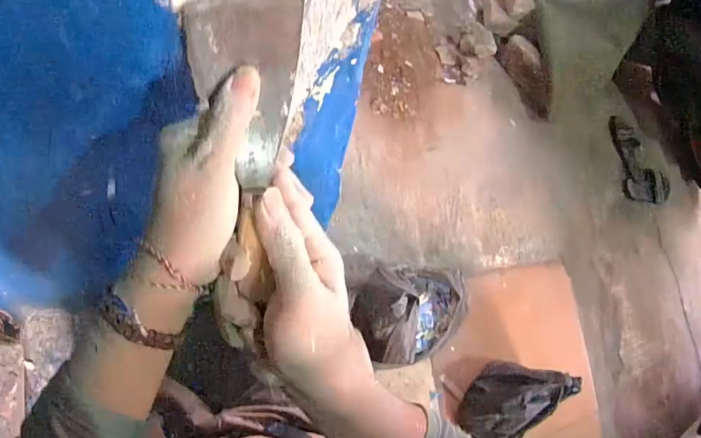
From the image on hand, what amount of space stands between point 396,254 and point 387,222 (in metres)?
0.069

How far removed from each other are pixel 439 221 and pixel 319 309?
744 millimetres

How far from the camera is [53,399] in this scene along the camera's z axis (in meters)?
0.216

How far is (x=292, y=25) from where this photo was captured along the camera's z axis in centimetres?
23.4

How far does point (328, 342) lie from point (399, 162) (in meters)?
0.784

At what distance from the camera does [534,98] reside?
114.6cm

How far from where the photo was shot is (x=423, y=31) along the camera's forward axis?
4.033 feet

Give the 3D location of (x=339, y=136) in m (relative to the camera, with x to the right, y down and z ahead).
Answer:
(-0.009, -0.072, 0.388)

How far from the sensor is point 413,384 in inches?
31.73

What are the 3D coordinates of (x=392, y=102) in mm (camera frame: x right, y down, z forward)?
(108, -283, 1059)

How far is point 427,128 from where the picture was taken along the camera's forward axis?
105.3 centimetres

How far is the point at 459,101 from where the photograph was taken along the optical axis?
1.129 meters

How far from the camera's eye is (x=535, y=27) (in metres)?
1.220

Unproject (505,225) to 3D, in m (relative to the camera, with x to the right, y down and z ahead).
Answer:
(0.361, 0.017, 0.983)

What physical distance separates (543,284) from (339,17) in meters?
0.873

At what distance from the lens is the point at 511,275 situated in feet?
3.096
